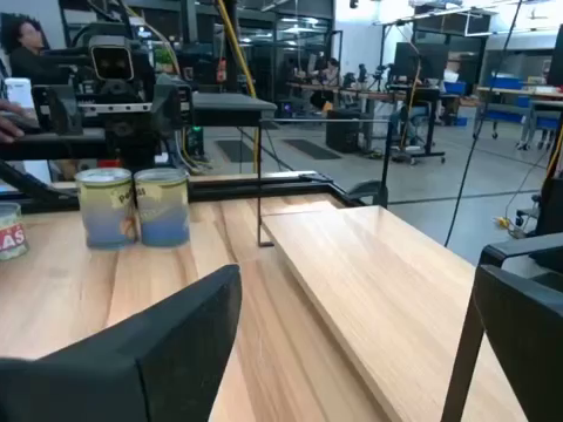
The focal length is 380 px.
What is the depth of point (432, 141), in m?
4.946
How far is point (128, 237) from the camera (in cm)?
53.0
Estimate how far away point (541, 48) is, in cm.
446.1
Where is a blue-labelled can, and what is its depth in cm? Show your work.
Pixel: (160, 182)
Edges: (160, 168), (163, 246)
Span in the image = √((163 - 160)² + (246 - 168)²) = 78 px
Actual span ≈ 10.7 cm
Distance = focal length × actual span / span in the image = 380 × 10.7 / 78 = 52.1 cm
